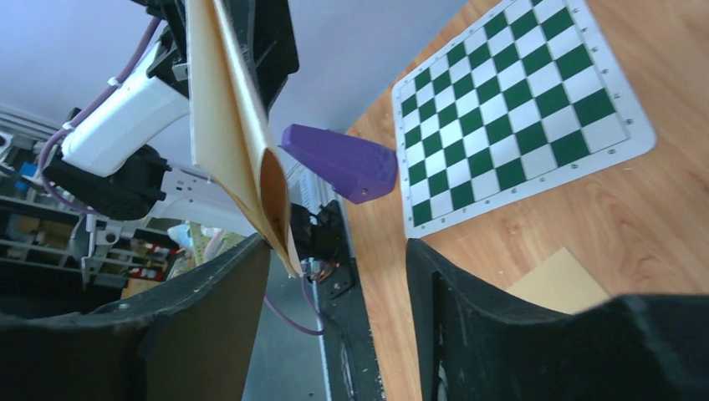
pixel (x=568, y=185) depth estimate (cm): 41
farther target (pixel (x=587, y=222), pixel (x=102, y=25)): pixel (x=102, y=25)
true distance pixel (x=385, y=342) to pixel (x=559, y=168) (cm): 34
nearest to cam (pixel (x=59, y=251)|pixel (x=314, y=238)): pixel (x=314, y=238)
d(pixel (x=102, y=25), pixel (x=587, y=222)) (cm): 78
